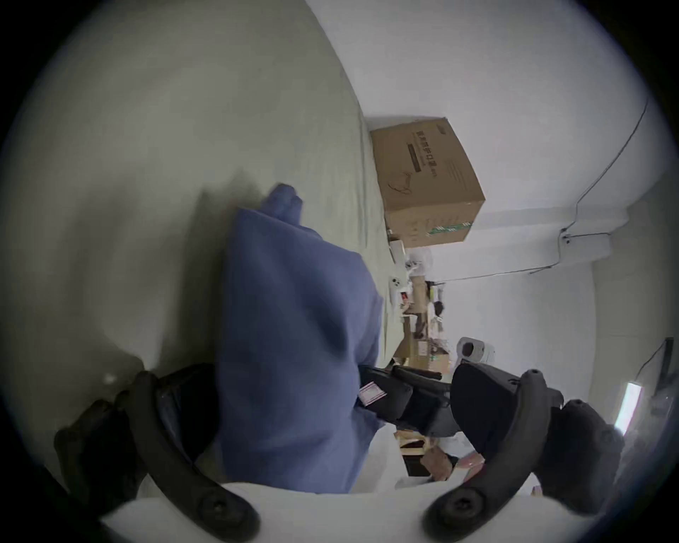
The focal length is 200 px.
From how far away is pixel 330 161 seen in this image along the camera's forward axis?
232 mm

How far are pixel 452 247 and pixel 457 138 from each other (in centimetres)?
177.8

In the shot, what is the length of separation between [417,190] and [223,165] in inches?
36.28

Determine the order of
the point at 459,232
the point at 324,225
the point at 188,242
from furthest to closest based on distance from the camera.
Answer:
1. the point at 459,232
2. the point at 324,225
3. the point at 188,242

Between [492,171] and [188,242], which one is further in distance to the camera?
[492,171]

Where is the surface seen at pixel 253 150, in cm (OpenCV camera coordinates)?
(-5.2, -7.3, 10.0)

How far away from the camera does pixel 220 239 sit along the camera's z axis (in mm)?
77

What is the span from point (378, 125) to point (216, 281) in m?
1.275

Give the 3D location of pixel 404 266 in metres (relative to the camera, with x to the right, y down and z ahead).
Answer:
(0.357, -0.036, 1.082)

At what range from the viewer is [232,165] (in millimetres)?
85

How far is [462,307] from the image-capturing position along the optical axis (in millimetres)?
2572

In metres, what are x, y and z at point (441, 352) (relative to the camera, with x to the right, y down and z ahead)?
(0.980, 0.776, 1.684)

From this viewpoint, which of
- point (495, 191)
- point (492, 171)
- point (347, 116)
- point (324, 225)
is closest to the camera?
point (324, 225)

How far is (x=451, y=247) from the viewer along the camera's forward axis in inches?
92.22

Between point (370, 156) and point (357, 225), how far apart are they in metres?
0.566

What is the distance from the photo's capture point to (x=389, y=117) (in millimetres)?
906

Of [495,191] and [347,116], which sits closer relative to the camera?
[347,116]

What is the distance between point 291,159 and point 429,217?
90.8 centimetres

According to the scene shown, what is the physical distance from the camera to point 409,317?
4.231 ft

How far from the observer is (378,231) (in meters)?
0.574

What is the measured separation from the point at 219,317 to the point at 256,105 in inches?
5.39

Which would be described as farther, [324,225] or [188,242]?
[324,225]

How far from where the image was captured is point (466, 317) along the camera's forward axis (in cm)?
251.9
